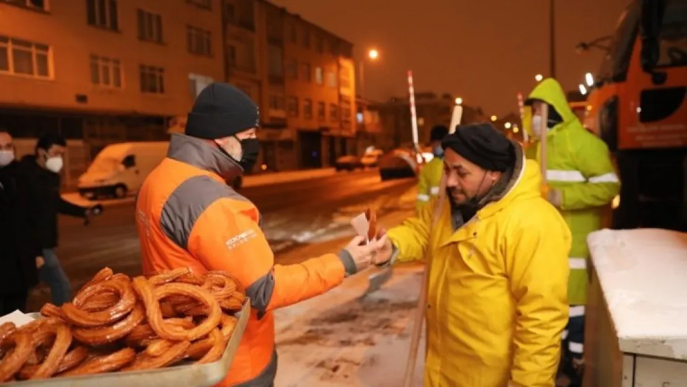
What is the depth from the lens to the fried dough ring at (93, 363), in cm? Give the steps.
Edges: (58, 375), (136, 353)
Real span across the view ≈ 22.5 cm
Span in pixels = √((136 − 58)² + (375 − 353)²) = 81 px
Focal length ≈ 540 px
Distance = focal length × real span / span in pixels = 540 × 22.5 / 81 = 150.0 cm
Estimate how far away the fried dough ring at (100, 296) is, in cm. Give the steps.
Edges: (66, 319), (133, 290)
Real span across the view ≈ 21.8 cm
Span in pixels = √((133 − 66)² + (319 − 290)²) = 73 px
Distance = focal length × real span / span in pixels = 540 × 21.8 / 73 = 161.3 cm
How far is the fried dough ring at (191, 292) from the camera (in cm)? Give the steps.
Edges: (140, 299), (222, 312)
Real span across the view ≈ 25.3 cm
Span in pixels = √((222 − 140)² + (312 − 299)²) = 83 px
Distance = focal length × real span / span in pixels = 540 × 25.3 / 83 = 164.6 cm
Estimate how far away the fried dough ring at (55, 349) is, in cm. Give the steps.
Edges: (62, 324), (43, 378)
Real span across the view ≈ 16.5 cm
Span in pixels = √((62 − 43)² + (378 − 324)²) = 57 px
Distance = focal length × real span / span in pixels = 540 × 16.5 / 57 = 156.3 cm
